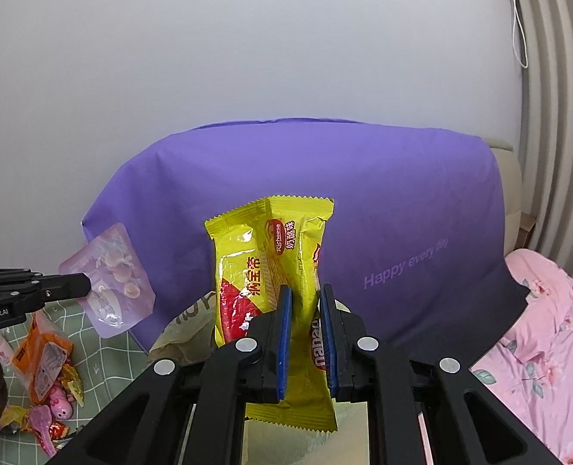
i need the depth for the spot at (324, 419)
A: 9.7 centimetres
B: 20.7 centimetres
A
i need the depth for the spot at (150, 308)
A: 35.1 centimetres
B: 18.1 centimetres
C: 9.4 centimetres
B
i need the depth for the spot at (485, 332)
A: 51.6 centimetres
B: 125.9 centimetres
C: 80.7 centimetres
A
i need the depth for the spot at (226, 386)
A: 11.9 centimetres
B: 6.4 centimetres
B
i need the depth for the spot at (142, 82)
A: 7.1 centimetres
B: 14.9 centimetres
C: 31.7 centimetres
C
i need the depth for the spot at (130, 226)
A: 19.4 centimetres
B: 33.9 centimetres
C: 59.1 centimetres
B
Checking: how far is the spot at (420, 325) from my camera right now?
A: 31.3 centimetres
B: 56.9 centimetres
B
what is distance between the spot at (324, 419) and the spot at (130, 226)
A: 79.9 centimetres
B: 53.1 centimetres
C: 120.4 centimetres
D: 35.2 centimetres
D
